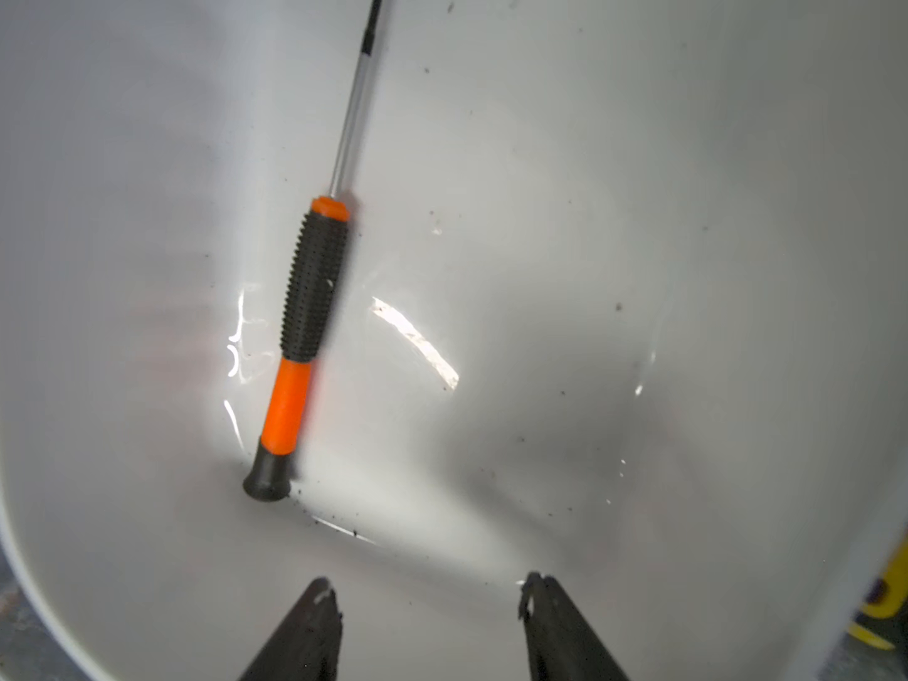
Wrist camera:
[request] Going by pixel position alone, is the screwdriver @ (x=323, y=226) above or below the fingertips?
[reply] above
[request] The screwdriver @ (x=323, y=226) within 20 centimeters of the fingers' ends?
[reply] yes
